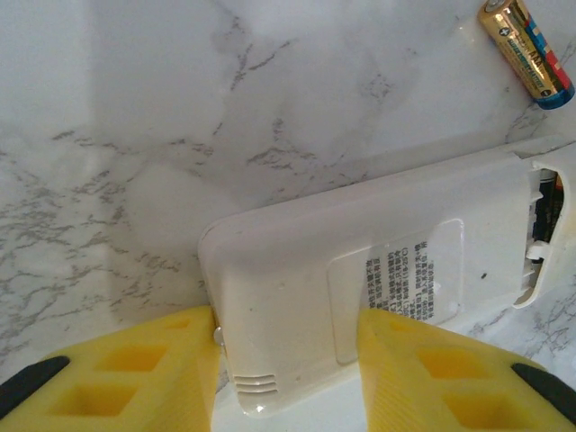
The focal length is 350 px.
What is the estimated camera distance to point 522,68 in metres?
0.106

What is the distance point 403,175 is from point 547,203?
5.1cm

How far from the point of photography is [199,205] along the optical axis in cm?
8.4

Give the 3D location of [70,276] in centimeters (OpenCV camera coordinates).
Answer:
(-4.7, 1.4, 7.7)

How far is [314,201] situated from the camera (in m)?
0.088

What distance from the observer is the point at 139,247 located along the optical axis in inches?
3.18

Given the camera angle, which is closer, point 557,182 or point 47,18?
point 47,18

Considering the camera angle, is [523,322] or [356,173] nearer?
[356,173]

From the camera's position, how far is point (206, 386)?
8.2 centimetres

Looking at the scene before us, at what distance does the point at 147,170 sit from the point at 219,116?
2.0 centimetres

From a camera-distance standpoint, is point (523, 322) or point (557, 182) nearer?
point (557, 182)

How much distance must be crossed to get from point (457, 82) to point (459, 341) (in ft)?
0.245

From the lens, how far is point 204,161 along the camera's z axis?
0.268ft

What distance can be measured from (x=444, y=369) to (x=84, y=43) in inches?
3.79

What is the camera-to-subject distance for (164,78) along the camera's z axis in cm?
7.4

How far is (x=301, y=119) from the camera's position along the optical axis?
0.289 feet

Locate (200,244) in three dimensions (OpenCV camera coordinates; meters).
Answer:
(-0.021, 0.007, 0.085)
